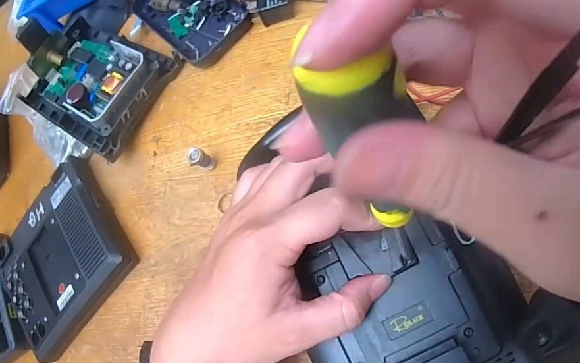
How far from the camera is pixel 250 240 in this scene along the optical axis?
0.654ft

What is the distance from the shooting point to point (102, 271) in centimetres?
35.1

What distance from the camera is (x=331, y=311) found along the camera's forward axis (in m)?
0.19

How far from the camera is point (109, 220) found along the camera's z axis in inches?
15.00

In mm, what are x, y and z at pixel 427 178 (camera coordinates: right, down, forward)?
(29, -1, 83)

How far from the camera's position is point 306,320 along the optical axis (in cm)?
19.4

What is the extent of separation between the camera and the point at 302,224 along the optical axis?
19.8 centimetres

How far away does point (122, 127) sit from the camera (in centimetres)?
38.7

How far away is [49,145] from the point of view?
0.43 meters

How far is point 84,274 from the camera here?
0.36 m
